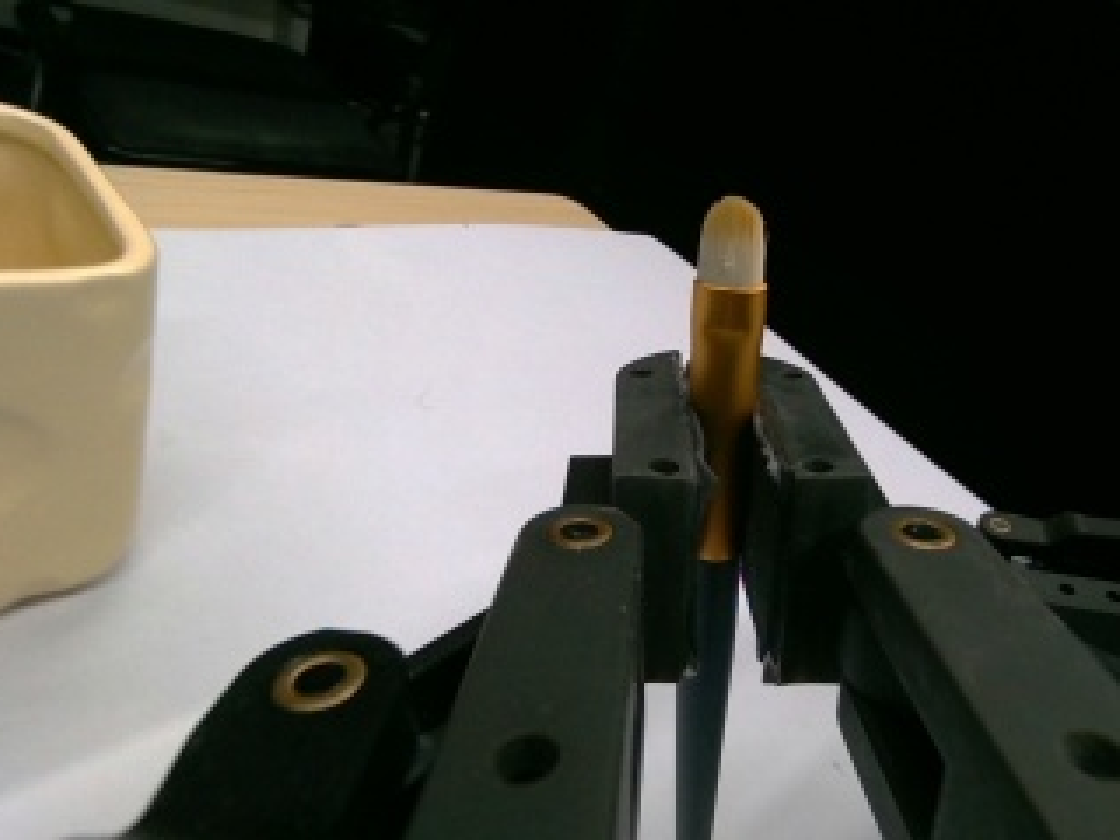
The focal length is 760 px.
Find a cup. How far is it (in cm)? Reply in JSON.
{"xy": [36, 239], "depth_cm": 20.9}
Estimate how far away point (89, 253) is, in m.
0.200
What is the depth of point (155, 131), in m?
0.884
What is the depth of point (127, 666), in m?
0.208
